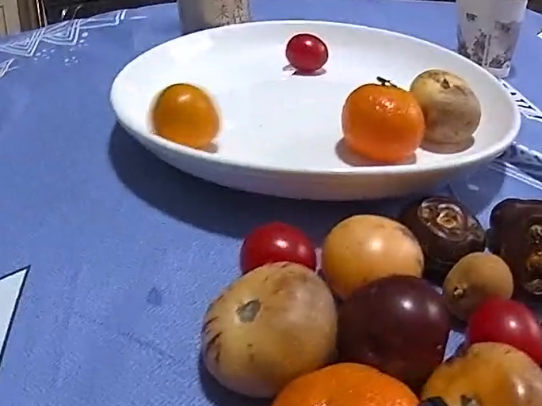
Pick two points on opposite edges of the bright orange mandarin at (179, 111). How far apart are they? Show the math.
Actual size ~ 3.7 cm
Opposite edges: (153, 103), (219, 125)
Size in pixels = sqrt((219 - 153)**2 + (125 - 103)**2) = 70 px
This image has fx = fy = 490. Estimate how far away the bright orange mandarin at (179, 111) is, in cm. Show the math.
Distance = focal length * actual size / size in pixels = 490 * 3.7 / 70 = 25.9 cm
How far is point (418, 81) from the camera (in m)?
0.250
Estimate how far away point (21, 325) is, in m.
0.199
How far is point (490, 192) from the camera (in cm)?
23.7
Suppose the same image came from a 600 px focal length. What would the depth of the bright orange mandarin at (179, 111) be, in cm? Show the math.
Distance = focal length * actual size / size in pixels = 600 * 3.7 / 70 = 31.7 cm
